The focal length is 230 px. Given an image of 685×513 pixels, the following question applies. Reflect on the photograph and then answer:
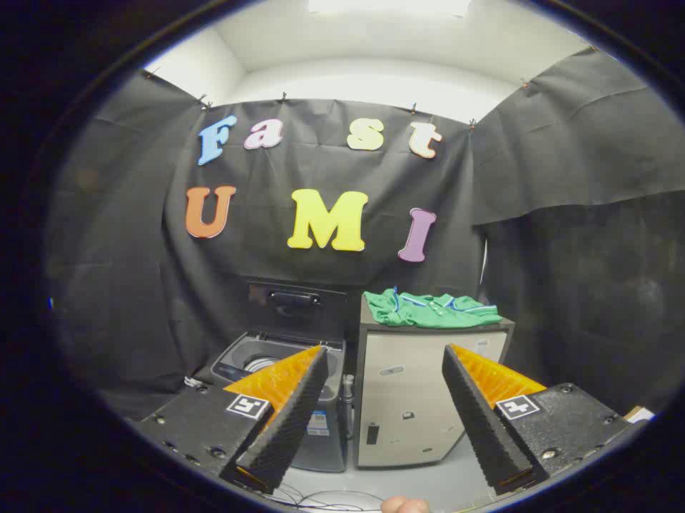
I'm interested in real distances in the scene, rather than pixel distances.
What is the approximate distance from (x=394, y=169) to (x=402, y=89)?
0.68 m

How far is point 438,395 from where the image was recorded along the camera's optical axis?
467mm

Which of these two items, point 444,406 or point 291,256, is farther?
point 291,256

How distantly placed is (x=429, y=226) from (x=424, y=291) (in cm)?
37.6

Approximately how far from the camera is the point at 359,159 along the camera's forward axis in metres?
1.05

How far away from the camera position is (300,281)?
1.09 meters

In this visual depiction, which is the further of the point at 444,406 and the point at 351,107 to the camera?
the point at 351,107

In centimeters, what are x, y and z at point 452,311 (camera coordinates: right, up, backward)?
(28.7, -17.1, -54.3)

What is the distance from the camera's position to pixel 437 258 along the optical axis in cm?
107.0

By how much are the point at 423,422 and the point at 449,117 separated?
177.2 centimetres

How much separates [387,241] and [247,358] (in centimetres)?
83.6

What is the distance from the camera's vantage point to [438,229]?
106.9 centimetres

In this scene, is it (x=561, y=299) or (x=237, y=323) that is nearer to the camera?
(x=561, y=299)

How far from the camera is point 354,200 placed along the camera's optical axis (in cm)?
105.7

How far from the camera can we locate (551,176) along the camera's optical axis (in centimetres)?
49.1

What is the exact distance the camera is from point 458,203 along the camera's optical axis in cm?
104.5

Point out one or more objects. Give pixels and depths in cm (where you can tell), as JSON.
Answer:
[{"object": "grey top-loading washing machine", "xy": [269, 360]}, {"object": "folded green garment", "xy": [430, 309], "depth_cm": 56.6}, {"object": "pale cabinet", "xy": [419, 399], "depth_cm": 47.3}]

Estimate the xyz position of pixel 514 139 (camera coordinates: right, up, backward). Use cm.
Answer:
(72.6, 62.6, -67.5)
